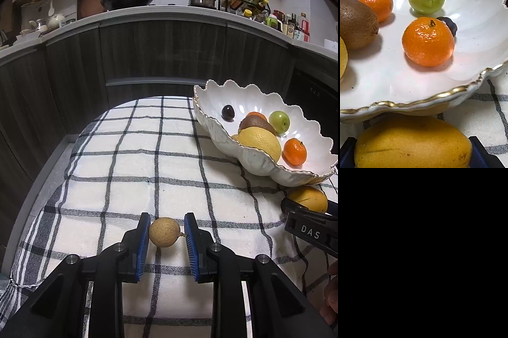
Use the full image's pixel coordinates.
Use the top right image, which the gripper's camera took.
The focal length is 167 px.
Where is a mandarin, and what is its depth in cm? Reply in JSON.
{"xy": [428, 41], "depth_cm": 13.2}
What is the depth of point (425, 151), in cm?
8.8
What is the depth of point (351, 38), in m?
0.135
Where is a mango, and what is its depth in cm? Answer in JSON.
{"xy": [413, 155], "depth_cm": 8.7}
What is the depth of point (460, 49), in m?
0.170
